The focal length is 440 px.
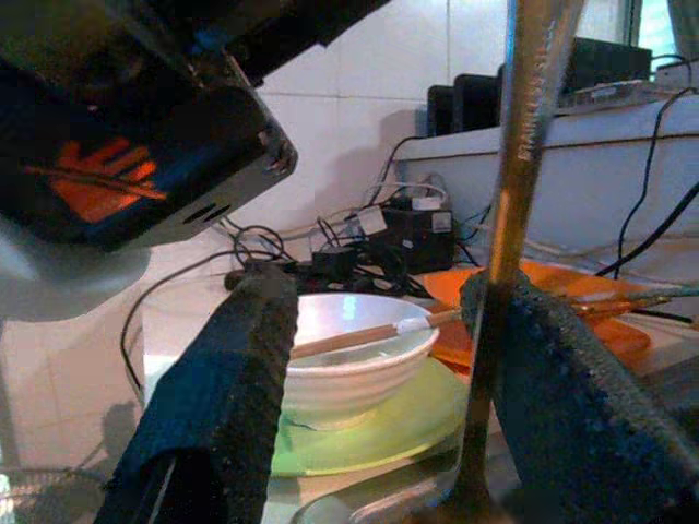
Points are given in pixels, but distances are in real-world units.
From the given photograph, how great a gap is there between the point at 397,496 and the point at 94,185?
0.240 meters

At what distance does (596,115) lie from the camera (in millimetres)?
508

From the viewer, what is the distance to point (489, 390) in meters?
0.089

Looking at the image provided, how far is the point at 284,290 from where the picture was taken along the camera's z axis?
0.301 ft

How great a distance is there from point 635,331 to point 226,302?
0.437 meters

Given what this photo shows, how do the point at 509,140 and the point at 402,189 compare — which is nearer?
the point at 509,140

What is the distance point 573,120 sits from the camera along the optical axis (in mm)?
535

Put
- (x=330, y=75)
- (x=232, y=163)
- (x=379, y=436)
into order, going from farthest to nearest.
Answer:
1. (x=330, y=75)
2. (x=379, y=436)
3. (x=232, y=163)

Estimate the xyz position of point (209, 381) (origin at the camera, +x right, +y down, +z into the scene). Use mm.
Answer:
(-20, 18, 63)

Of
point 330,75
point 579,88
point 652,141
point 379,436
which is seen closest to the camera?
point 379,436

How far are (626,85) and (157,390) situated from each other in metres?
0.526

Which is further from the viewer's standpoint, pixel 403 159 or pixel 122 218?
pixel 403 159

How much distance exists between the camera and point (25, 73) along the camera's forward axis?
0.174 feet

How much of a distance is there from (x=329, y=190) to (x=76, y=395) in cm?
57.9

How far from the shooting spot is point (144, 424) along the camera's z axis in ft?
0.199

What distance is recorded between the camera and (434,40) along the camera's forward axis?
3.020ft

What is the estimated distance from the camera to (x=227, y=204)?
0.238ft

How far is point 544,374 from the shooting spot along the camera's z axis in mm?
71

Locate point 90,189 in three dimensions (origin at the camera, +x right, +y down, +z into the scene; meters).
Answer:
(-0.039, -0.010, 0.065)

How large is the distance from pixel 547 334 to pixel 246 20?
0.067 m

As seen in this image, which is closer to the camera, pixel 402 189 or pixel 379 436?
pixel 379 436

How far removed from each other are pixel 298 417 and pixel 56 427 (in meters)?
0.683

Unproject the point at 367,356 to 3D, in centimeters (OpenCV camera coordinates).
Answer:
(1.4, 7.2, 31.9)
